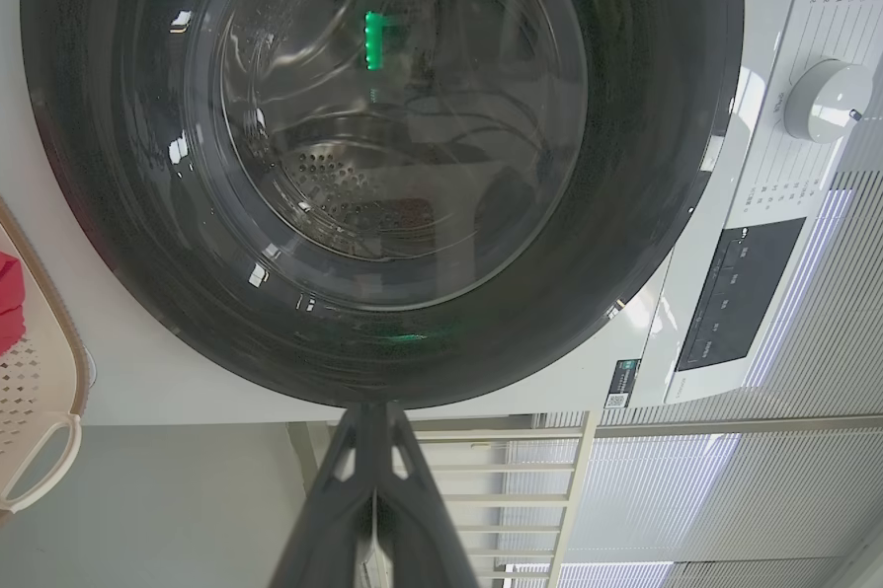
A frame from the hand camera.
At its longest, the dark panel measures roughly 142 mm.
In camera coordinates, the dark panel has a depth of 418 mm.
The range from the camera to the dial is 318 mm.
